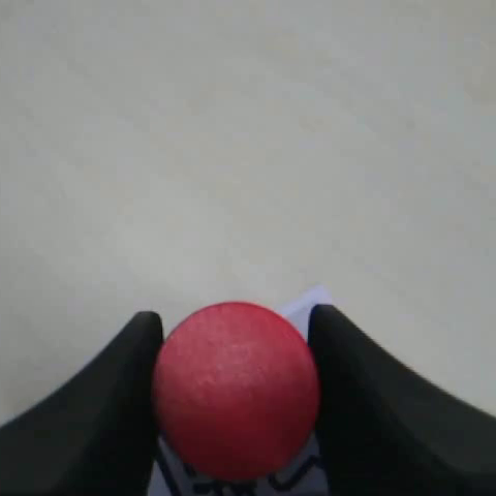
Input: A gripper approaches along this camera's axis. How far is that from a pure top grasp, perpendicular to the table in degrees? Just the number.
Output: 20
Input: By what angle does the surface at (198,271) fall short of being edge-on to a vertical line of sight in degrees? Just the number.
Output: 90
